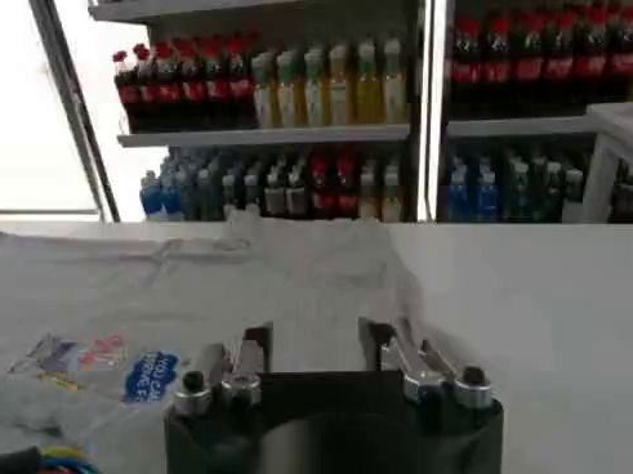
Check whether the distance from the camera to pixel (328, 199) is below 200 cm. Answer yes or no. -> Yes
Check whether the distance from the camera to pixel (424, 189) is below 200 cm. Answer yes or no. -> Yes
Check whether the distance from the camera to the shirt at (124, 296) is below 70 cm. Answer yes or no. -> Yes
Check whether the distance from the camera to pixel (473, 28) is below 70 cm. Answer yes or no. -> No
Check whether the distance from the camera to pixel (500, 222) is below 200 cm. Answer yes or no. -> Yes
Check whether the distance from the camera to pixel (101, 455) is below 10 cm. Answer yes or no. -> No
